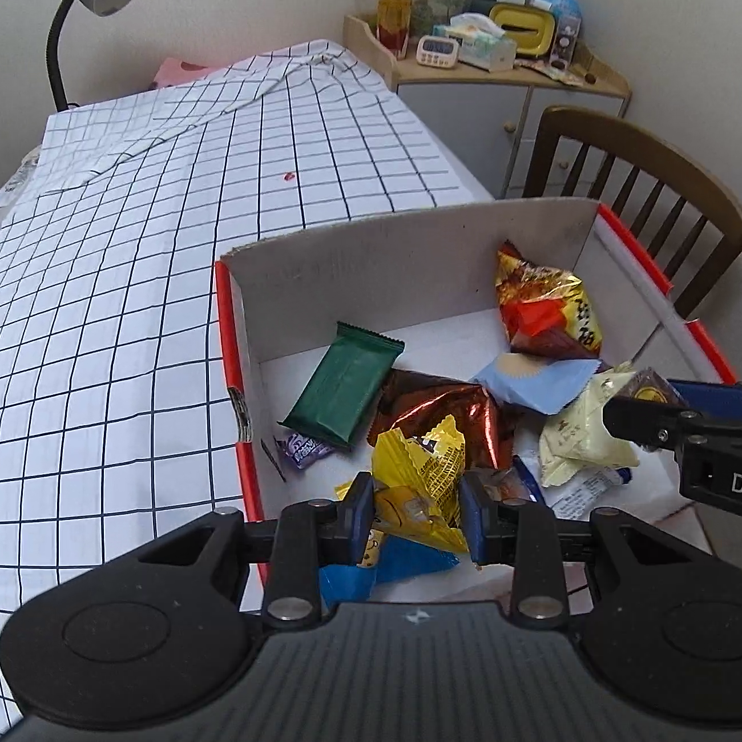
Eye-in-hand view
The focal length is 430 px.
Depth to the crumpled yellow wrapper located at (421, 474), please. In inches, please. 5.3 inches
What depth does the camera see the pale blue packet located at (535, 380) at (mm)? 272 millimeters
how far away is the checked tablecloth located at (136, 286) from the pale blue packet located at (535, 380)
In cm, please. 37.4 centimeters
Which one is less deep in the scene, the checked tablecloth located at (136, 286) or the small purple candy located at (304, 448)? the small purple candy
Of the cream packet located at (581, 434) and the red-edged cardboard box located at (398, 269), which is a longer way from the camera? the red-edged cardboard box
